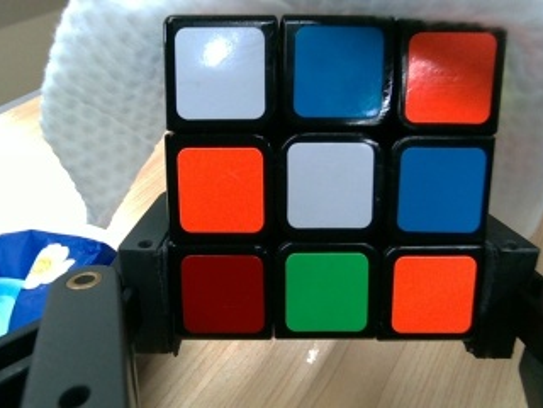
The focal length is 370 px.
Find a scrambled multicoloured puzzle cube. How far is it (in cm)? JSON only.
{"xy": [333, 109], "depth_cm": 6.6}
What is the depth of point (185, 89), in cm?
6.6
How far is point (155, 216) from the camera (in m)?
0.086
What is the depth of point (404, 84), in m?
0.065
